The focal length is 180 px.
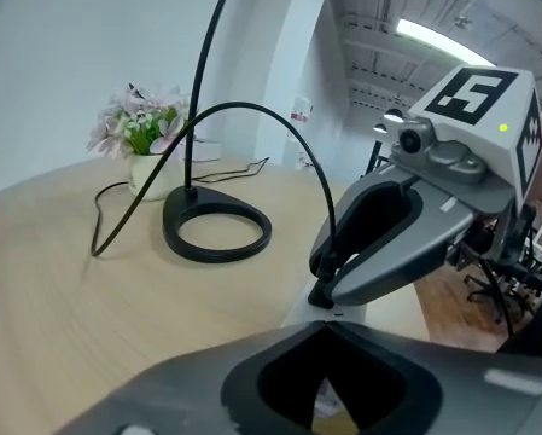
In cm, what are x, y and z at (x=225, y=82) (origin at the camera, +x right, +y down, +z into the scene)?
(-27.1, -70.8, 87.2)

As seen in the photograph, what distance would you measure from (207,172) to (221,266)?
34.1 cm

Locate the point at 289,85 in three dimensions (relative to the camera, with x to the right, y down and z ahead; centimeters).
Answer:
(7.8, -83.4, 101.9)

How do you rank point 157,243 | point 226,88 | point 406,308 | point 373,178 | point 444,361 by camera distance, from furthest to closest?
point 226,88 → point 157,243 → point 406,308 → point 373,178 → point 444,361

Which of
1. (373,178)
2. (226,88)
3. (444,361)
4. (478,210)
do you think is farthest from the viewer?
(226,88)

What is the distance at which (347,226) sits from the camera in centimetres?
13.5

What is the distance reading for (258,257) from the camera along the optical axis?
22.1 centimetres

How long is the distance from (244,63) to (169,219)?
39.91 inches

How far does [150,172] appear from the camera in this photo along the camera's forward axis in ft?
0.976

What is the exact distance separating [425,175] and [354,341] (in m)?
0.120

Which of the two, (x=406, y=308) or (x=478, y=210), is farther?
(x=406, y=308)

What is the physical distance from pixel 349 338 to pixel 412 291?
0.203 meters

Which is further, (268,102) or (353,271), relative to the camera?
(268,102)

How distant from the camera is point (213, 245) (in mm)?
223

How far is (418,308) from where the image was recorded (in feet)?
0.536

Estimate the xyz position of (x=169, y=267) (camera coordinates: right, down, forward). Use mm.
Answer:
(-108, 51, 185)

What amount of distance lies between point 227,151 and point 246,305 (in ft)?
3.409

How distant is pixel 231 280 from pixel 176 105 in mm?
274

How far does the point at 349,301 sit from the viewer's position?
0.101m

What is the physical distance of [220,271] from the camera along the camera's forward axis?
19.3 cm

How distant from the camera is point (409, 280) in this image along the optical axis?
90mm

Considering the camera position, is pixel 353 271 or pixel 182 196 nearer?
pixel 353 271

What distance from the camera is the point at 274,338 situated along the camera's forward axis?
8.0 cm
